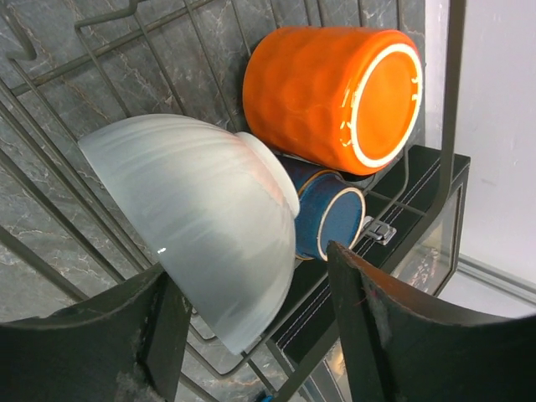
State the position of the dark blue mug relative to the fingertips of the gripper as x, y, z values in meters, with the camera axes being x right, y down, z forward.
0.041, -0.018, 0.046

